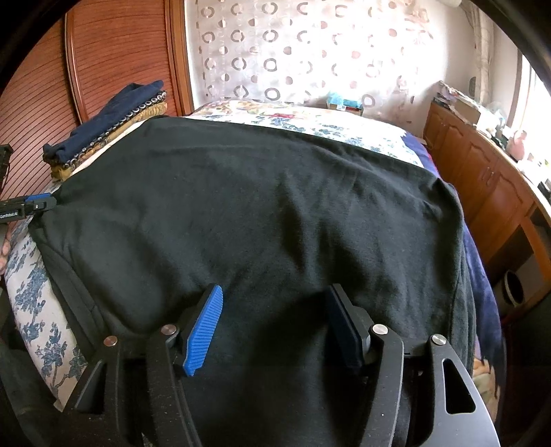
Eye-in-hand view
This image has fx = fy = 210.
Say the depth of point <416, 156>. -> That's 978 mm.
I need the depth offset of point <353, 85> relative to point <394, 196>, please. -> The gap is 1353 mm.
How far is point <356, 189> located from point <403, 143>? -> Just about 1270 mm.
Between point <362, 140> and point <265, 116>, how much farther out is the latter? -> Roughly 195 mm.
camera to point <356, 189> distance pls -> The depth is 173 mm.
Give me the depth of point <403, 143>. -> 1064 mm from the camera.
